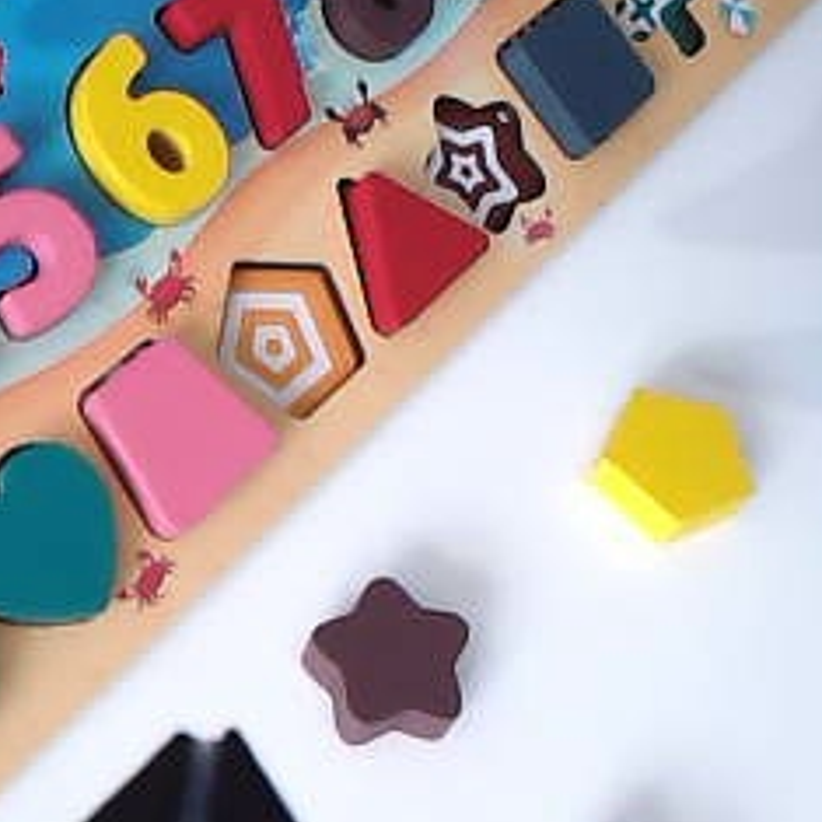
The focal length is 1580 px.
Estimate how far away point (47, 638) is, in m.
0.315
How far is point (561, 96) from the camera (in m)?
0.395
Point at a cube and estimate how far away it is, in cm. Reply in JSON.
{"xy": [578, 68], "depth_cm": 40.0}
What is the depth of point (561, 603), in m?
0.350
